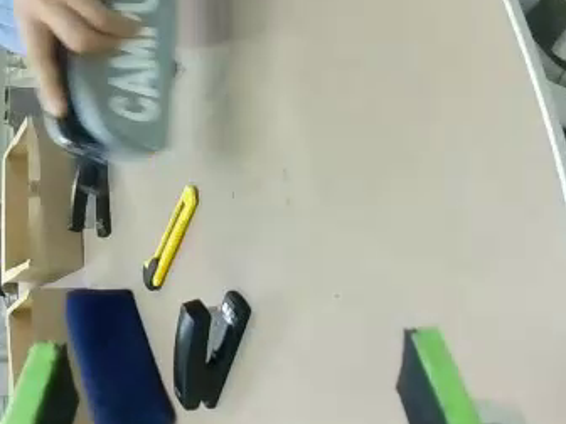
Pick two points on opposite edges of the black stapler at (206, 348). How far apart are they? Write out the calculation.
Actual span ≈ 5.4 cm
Edges: (175, 337), (232, 358)
Span in pixels = sqrt((232 - 175)^2 + (358 - 337)^2) = 61 px
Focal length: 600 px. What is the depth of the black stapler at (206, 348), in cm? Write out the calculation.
Distance = focal length * actual span / span in pixels = 600 * 5.4 / 61 = 53.1 cm
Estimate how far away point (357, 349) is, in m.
0.392
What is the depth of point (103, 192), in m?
0.818
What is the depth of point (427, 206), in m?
0.351
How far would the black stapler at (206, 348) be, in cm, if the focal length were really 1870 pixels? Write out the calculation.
Distance = focal length * actual span / span in pixels = 1870 * 5.4 / 61 = 165.5 cm
